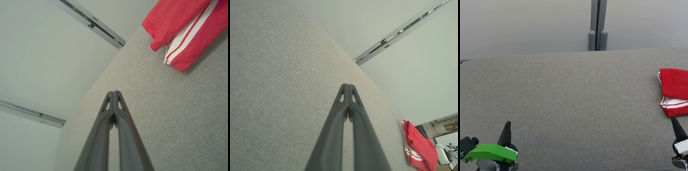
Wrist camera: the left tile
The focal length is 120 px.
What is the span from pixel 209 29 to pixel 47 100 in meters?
1.229

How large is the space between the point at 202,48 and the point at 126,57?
0.821 feet

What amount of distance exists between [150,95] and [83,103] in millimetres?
391

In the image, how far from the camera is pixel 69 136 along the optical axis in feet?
1.722

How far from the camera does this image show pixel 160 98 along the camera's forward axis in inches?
8.79

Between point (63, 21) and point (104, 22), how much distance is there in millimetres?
257

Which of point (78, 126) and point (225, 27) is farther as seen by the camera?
point (78, 126)

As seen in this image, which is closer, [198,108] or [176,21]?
[198,108]

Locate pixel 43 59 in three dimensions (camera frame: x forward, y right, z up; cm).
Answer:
(84.7, -52.3, 19.2)

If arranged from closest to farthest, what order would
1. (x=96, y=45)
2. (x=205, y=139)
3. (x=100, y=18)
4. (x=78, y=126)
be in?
(x=205, y=139)
(x=78, y=126)
(x=100, y=18)
(x=96, y=45)

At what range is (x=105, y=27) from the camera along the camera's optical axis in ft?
2.506

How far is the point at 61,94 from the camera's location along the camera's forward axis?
1.073m

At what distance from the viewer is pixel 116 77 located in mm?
390

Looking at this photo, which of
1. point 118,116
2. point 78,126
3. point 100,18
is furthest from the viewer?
point 100,18

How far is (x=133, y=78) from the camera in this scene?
0.313 m

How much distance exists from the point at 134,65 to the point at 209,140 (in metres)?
0.236

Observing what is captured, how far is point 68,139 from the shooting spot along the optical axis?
528 millimetres

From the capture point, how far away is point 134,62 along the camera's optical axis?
1.129 ft

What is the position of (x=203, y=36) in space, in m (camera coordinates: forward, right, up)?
(0.174, 0.133, 0.072)

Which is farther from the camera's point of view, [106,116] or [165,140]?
[165,140]

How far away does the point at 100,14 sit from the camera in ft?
2.349

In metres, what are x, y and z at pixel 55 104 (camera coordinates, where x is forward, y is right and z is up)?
(1.144, -0.585, -0.193)

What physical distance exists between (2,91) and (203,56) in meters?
1.362
